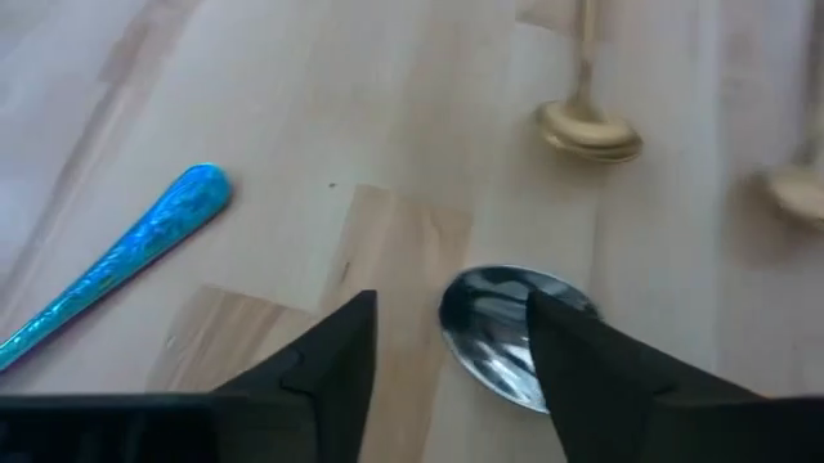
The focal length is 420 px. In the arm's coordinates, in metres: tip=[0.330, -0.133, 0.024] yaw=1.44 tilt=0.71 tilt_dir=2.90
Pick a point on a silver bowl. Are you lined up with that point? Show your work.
Silver bowl: pixel (501, 331)
Spot straight below the gripper: (446, 316)
Error right in the image ≈ 0.016 m
Error up in the image ≈ -0.004 m
Image right, in the arm's axes = (cos(yaw), sin(yaw)) = (cos(1.44), sin(1.44)) = (0.130, 0.991)
Image up, in the arm's axes = (-sin(yaw), cos(yaw)) = (-0.991, 0.130)
Move = error right × image right + error up × image up = 0.016 × (0.130, 0.991) + (-0.004) × (-0.991, 0.130) = (0.006, 0.015) m
Goal = tip + move = (0.330, -0.133) + (0.006, 0.015) = (0.336, -0.118) m
Length of the move = √(0.006² + 0.015²) = 0.016 m
Lined up (within 0.02 m)? 0.016 < 0.02, so yes
